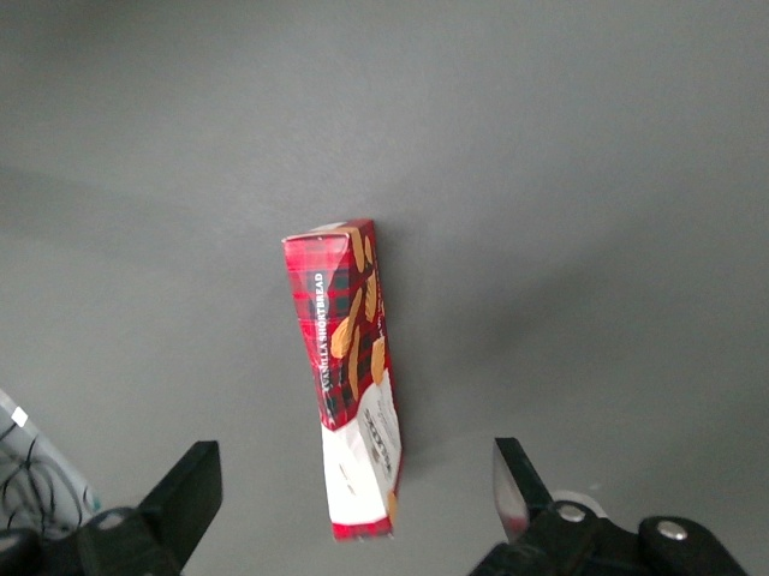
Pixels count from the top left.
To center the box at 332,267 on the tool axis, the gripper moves 2.1 cm to the left and 4.9 cm up.
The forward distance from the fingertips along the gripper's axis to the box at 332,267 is 12.7 cm.
